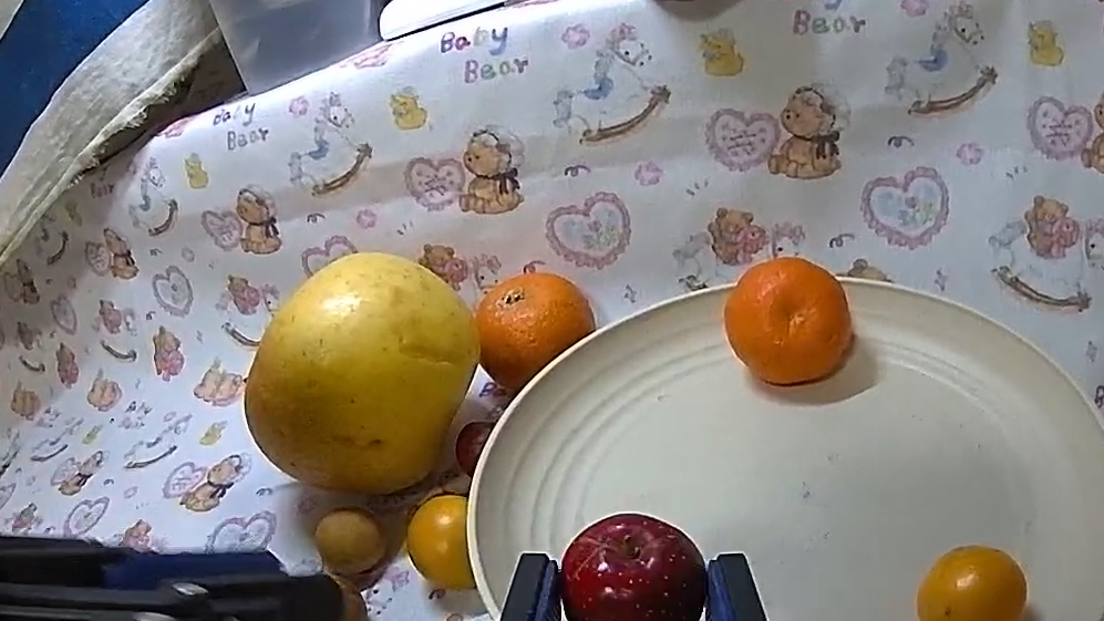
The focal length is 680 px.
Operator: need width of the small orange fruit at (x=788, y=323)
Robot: 0.045 m.
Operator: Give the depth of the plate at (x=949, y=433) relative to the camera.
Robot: 0.209 m.
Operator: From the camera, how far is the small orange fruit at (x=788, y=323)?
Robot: 0.229 m.
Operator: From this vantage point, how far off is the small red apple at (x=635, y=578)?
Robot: 0.114 m.
